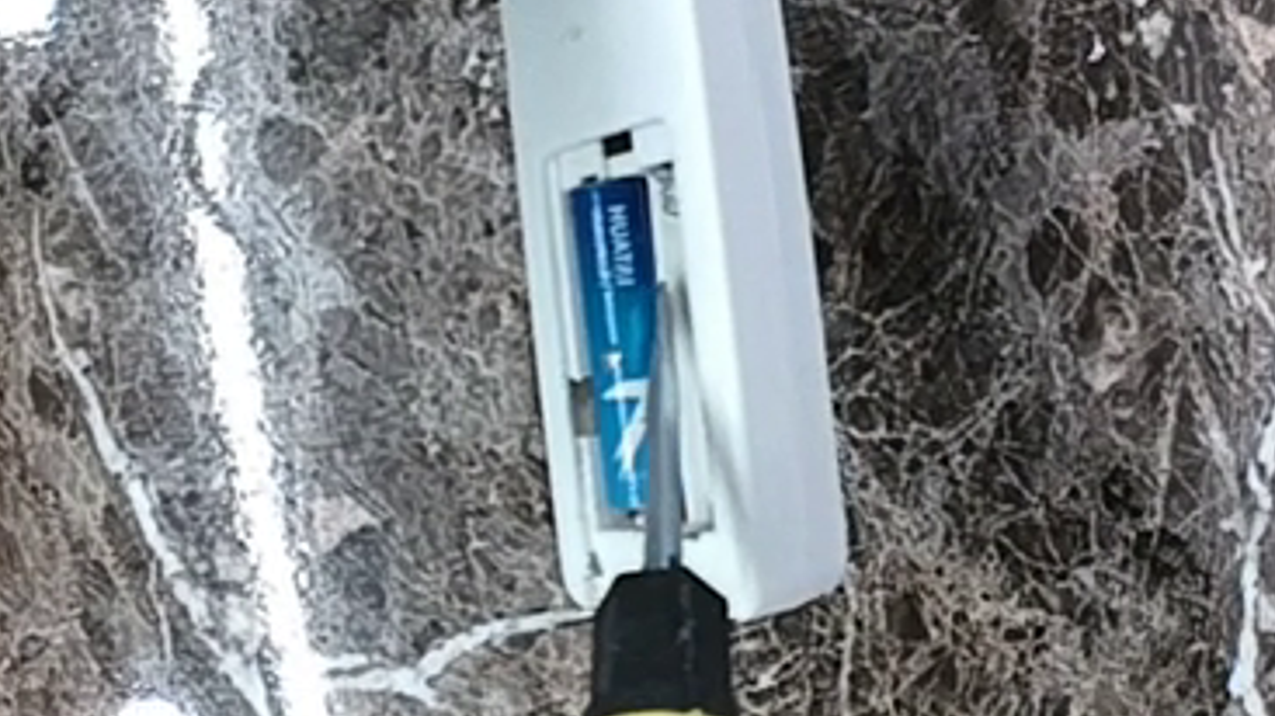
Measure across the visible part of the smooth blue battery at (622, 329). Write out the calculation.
Actual span ~ 4.2 cm
Endpoints: (608, 183), (641, 511)
Span in the image = sqrt((641 - 608)**2 + (511 - 183)**2) = 330 px
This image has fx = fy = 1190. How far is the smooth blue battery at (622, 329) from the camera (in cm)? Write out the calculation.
Distance = focal length * actual span / span in the image = 1190 * 4.2 / 330 = 15.1 cm
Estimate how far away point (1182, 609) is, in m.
0.255
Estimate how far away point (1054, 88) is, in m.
0.257
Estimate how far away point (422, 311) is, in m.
0.261
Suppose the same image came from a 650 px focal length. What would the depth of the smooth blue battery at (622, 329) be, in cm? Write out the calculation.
Distance = focal length * actual span / span in the image = 650 * 4.2 / 330 = 8.3 cm
